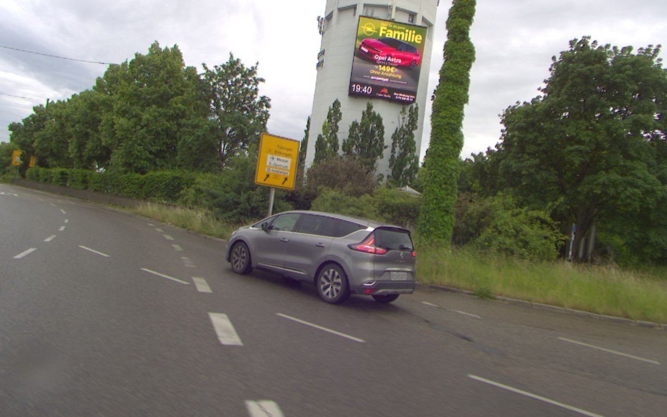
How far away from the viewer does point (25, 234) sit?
1230 cm

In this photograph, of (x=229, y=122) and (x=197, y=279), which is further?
(x=229, y=122)

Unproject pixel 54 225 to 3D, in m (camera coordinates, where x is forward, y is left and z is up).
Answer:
(15.49, 9.19, -0.55)

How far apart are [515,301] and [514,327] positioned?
4.08 meters

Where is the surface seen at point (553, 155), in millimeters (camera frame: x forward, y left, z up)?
(31211, -14104, 3260)

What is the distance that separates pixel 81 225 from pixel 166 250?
5821mm

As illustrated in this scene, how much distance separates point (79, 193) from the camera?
40.5 metres

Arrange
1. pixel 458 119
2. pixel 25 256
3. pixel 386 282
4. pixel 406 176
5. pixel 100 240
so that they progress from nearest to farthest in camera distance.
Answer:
1. pixel 386 282
2. pixel 25 256
3. pixel 100 240
4. pixel 458 119
5. pixel 406 176

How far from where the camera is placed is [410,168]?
54639 millimetres

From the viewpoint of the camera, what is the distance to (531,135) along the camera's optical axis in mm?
26537

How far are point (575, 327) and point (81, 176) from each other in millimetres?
42214

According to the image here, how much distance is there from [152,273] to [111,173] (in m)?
35.1

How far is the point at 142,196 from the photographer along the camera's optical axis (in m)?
33.8

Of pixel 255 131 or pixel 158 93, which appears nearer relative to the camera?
pixel 255 131

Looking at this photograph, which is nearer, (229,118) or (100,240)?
(100,240)

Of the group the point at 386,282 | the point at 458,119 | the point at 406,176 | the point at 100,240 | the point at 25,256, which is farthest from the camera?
the point at 406,176

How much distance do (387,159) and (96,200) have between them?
3455 cm

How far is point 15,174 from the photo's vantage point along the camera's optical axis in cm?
7263

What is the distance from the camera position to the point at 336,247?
9017 mm

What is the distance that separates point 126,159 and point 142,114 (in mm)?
3805

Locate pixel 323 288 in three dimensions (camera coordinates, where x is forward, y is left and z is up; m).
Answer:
(9.23, 0.21, -1.47)

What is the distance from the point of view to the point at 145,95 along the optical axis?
37617 millimetres

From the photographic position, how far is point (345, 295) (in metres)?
8.75
